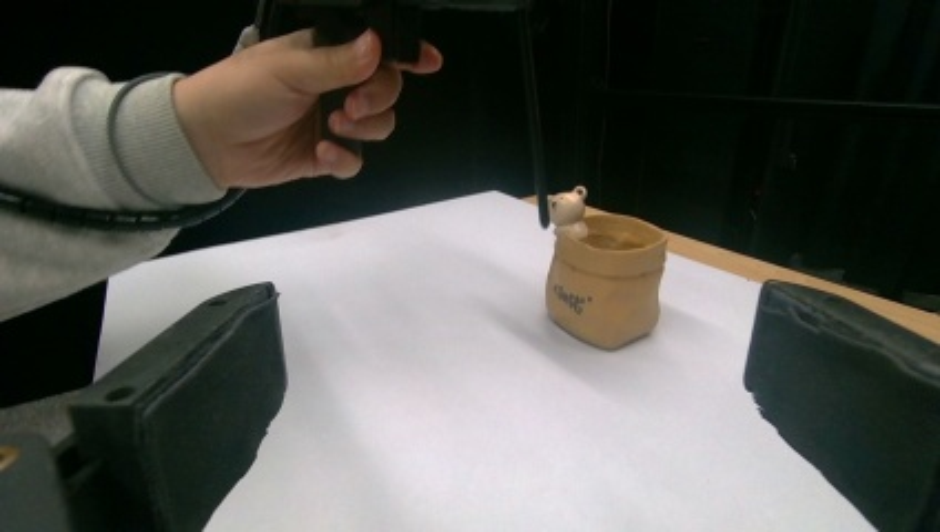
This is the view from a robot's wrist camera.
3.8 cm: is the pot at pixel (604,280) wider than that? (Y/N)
Y.
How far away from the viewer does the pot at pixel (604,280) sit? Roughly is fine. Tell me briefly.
Measured from the camera, the pot at pixel (604,280) is 13 in away.
